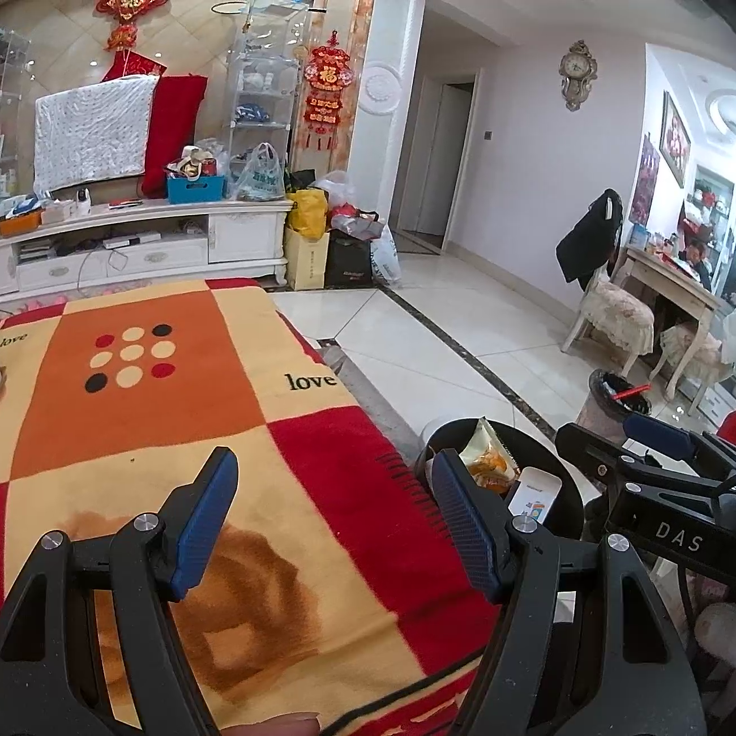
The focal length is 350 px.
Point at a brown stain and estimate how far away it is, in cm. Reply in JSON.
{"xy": [249, 622], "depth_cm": 16.5}
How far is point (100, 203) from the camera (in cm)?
147.2
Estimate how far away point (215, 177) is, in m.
1.44
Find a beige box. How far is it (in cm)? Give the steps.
Location: (306, 254)
Endpoints: (287, 258), (325, 261)
Size in pixels = √((325 - 287)² + (261 - 258)²) = 38 px
Real size ≈ 21.0 cm
Depth = focal length · real size / size in pixels = 350 · 21.0 / 38 = 193.4 cm
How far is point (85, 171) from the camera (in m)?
1.31
